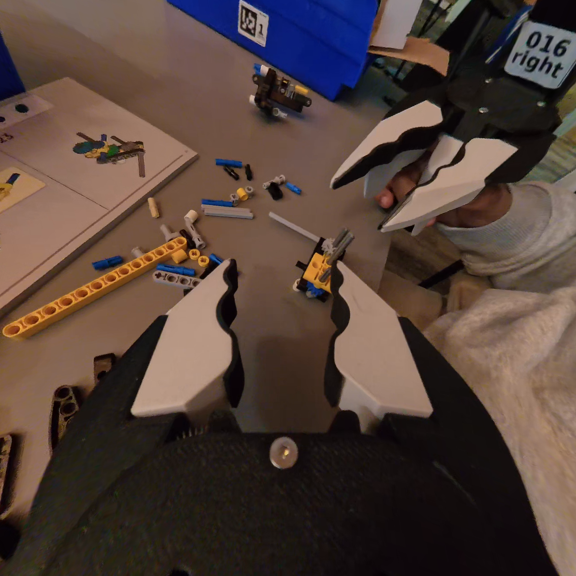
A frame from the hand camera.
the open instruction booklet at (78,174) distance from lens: 17.4 centimeters
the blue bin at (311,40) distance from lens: 29.6 centimeters
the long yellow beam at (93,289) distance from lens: 14.1 centimeters
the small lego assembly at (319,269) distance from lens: 16.7 centimeters
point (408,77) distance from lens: 186.7 centimeters
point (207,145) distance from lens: 23.2 centimeters
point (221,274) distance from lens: 11.6 centimeters
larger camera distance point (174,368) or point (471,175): Point (471,175)
